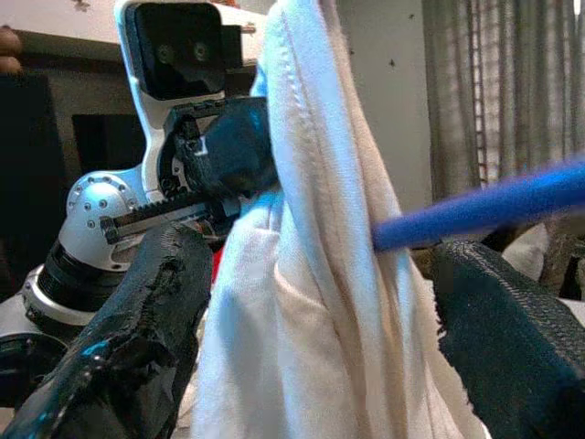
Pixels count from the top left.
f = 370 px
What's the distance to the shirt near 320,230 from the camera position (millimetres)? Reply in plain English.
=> The distance from the camera to the shirt near 320,230 is 101 mm.
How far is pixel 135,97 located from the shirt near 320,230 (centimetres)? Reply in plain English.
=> Straight-line distance, pixel 135,97 to the shirt near 320,230: 13 cm.
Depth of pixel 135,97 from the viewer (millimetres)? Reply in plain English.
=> The distance from the camera to pixel 135,97 is 180 mm.
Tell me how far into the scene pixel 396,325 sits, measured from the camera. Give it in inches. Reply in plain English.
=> The camera is separated from pixel 396,325 by 4 in.
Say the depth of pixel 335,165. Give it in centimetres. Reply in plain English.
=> In camera coordinates, pixel 335,165 has a depth of 10 cm.
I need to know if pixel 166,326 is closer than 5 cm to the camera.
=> No.
